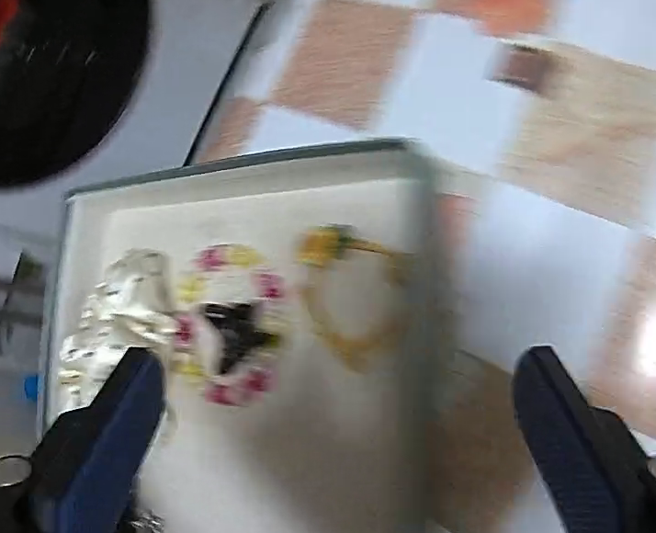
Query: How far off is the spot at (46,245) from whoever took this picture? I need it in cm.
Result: 88.2
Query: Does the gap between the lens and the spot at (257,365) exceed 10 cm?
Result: yep
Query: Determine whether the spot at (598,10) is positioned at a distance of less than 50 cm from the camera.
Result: yep
